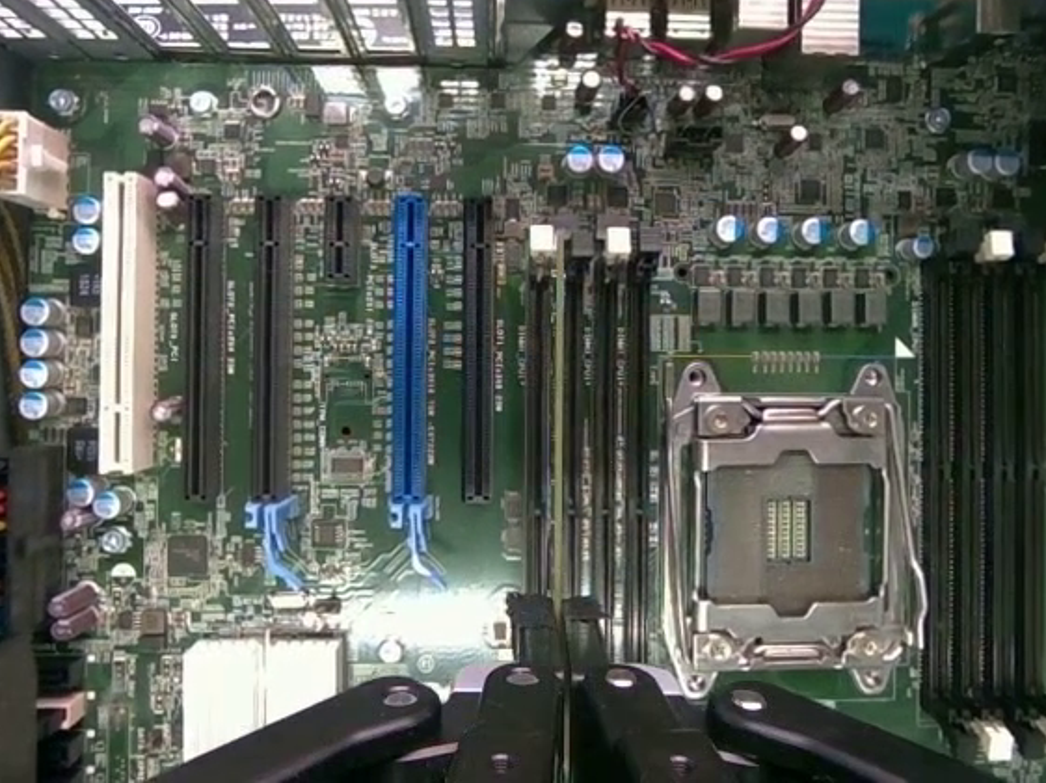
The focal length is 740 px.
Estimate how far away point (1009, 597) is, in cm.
22.8
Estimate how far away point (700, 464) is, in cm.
22.2
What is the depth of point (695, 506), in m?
0.22
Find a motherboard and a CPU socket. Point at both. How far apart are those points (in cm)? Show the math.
Motherboard: at (672, 345), depth: about 22.8 cm
CPU socket: at (791, 570), depth: about 22.6 cm
Difference across the image: about 7.9 cm
Depth difference = 22.8 - 22.6 = 0.2 cm
Straight-line distance = sqrt(difference across the image^2 + depth difference^2) = sqrt(7.9^2 + 0.2^2) = 7.9 cm
